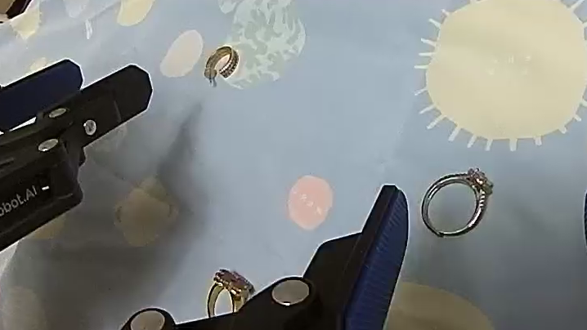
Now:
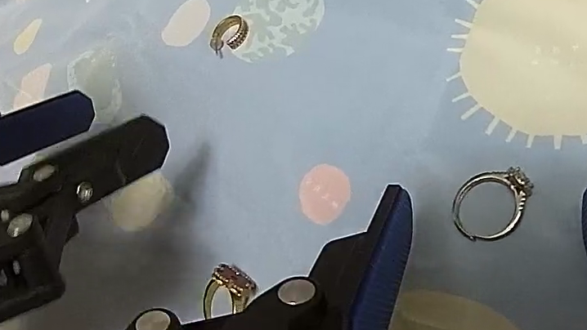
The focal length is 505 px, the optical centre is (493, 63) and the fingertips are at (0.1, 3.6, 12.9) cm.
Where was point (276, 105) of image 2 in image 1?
[264, 126]
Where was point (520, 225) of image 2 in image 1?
[481, 221]
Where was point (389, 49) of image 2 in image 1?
[363, 69]
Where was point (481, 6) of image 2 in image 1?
[443, 26]
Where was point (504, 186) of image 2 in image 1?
[466, 187]
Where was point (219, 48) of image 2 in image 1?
[212, 77]
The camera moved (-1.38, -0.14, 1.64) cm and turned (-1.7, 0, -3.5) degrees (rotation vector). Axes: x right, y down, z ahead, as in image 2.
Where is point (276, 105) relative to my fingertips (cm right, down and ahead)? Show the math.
In image 1: (264, 126)
Lens distortion: too large to triangulate
Estimated depth ≈ 17.2 cm
Right of the camera ≈ -7.9 cm
Down from the camera ≈ 1.5 cm
From the fingertips = (right, down, depth) - fingertips = (-7.9, 1.5, 17.2) - (0.1, 3.6, 12.9) = (-8.0, -2.1, 4.3) cm
Between the fingers? no
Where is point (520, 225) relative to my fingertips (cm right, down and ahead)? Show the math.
In image 1: (481, 221)
Lens distortion: small
Corrected for the turn = (481, 221) rotated by (1.7, 0, 3.5) degrees = (472, 204)
Shift in x = 472 - 520 = -48 px
Pixels from centre = 472 - 493 = -21 px
Depth = (focal length × move right - pixels from centre × move ahead) / shift = (505 × (-1.38) - (-21) × 1.64) / (-48) = (-696.9 - (-34.44)) / (-48) = -662.46 / (-48) = 13.8 cm
Right of the camera ≈ 0.8 cm
Down from the camera ≈ 4.6 cm
From the fingertips = (right, down, depth) - fingertips = (0.8, 4.6, 13.8) - (0.1, 3.6, 12.9) = (0.7, 1.0, 0.9) cm
Between the fingers? maybe
